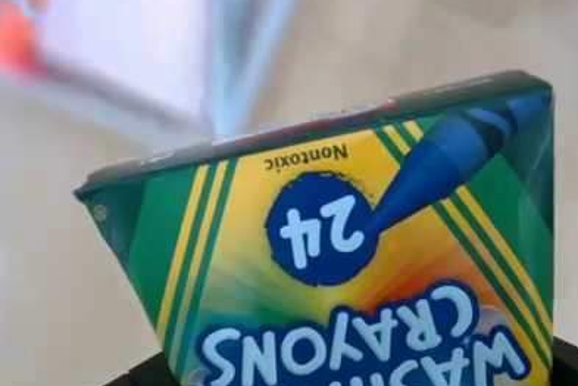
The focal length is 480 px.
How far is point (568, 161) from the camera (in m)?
0.229
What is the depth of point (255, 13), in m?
0.215
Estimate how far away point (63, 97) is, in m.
0.213
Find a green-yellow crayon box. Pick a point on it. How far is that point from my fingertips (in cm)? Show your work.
Where the fingertips would meet: at (377, 346), depth ≈ 11.0 cm
Green-yellow crayon box: at (331, 242), depth ≈ 7.2 cm
Ahead = object depth − fingertip depth = 7.2 − 11.0 = -3.8 cm
Right of the fingertips ≈ -1.0 cm
Down from the fingertips ≈ -2.2 cm
Straight-line distance = √(ahead² + right² + down²) = √((-3.8)² + (-1.0)² + (-2.2)²) = 4.5 cm
